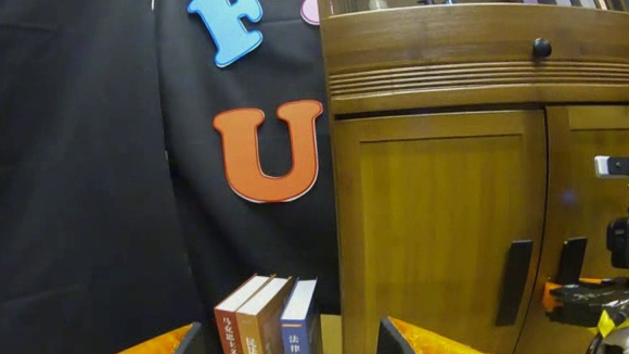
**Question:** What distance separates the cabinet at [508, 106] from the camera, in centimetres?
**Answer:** Maybe 36.2 cm.

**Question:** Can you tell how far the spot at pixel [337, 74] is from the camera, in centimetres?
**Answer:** The spot at pixel [337, 74] sits about 41.0 cm away.

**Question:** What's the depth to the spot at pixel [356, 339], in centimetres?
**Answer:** Looks like 47.5 cm.

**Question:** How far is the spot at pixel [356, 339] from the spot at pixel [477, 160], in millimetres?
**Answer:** Around 342 mm, point to point.

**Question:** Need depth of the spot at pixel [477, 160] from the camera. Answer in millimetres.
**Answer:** It's about 386 mm away.

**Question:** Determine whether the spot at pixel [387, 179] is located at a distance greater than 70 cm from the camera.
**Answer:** no

